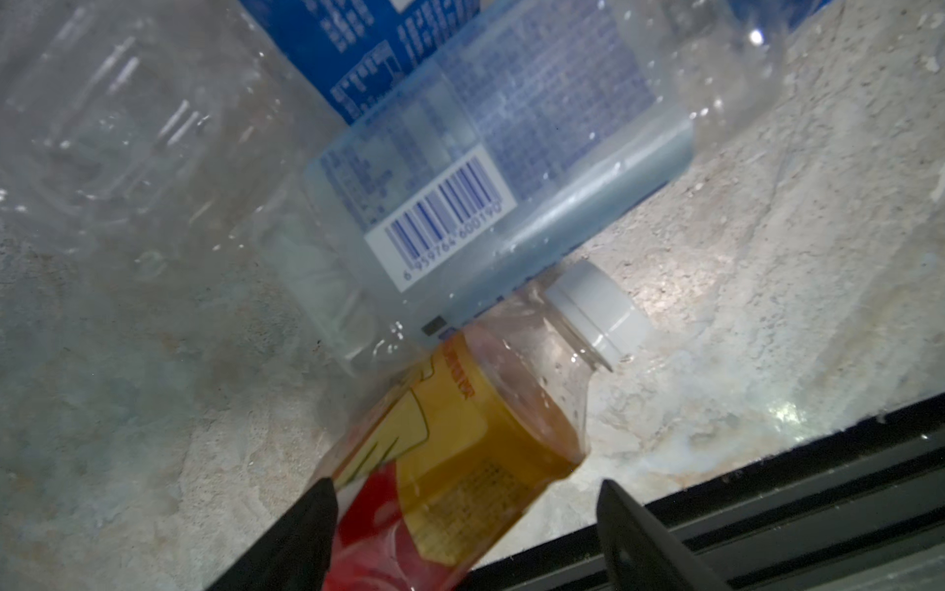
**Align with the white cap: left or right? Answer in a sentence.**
In the photo, the white cap is found to the right of the gripper.

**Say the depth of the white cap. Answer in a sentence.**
The white cap lies at roughly 9.3cm from the camera.

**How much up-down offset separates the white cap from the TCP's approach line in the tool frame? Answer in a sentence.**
Looking through the wrist camera, the vertical separation between the gripper's forward line and the white cap is 4.3cm up.

